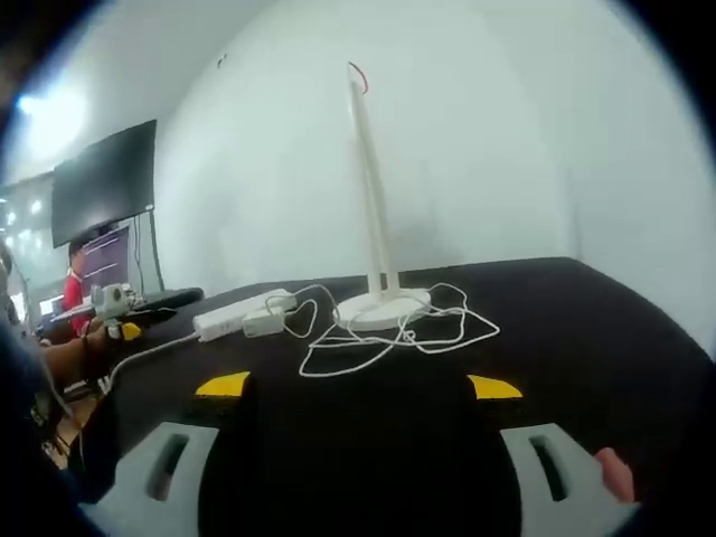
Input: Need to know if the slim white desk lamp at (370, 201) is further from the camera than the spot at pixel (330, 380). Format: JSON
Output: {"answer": true}
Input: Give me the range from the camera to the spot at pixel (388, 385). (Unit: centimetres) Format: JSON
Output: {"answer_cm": 16.9}
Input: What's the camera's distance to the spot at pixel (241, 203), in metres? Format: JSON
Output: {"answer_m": 0.960}
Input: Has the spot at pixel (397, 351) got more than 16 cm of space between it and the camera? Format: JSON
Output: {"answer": true}
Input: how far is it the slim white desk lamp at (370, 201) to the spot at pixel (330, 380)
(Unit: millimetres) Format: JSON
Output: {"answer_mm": 239}
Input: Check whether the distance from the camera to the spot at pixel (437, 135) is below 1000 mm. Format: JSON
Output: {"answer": true}
